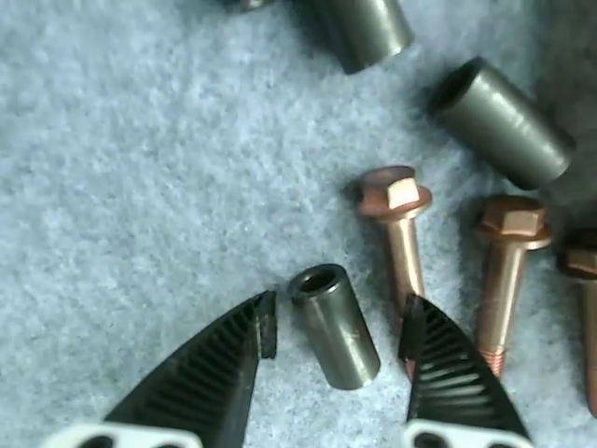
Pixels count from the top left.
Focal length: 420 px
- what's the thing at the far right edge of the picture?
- it's a copper-coloured flanged bolt, partly cut off by the edge.
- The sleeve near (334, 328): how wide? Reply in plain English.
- 0.6 inches or so.
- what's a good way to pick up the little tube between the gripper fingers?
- grip it gently across its sides
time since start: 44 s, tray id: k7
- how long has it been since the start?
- it's been 44 seconds since the start.
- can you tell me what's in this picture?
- a gripper's two black fingers are reaching toward dark metal tubes and copper-coloured bolts lying on a grey, fuzzy-looking surface.
